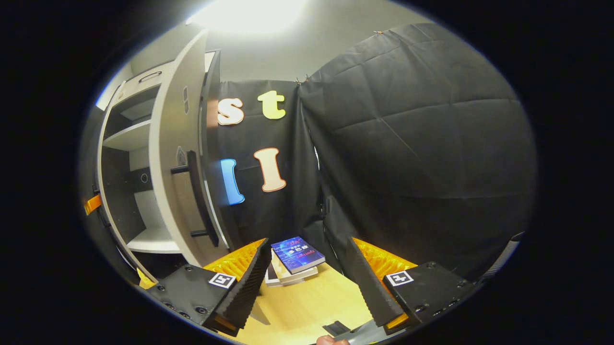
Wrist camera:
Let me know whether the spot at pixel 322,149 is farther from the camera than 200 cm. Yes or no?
no
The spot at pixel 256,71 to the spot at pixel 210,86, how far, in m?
0.917 m
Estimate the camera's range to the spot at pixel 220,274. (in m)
0.064 m
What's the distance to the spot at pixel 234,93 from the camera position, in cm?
83.4 cm
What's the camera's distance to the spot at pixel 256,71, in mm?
928 mm
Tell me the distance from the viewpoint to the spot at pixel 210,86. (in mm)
314 mm
